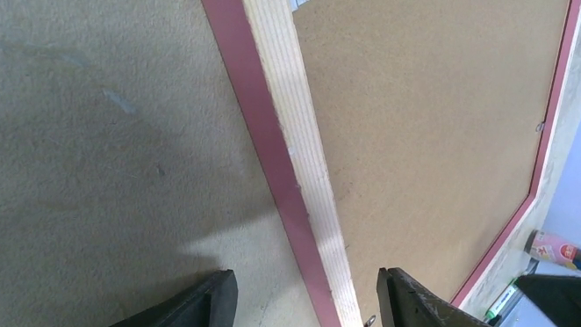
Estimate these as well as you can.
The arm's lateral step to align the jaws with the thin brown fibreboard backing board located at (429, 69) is 0.064 meters to the right.
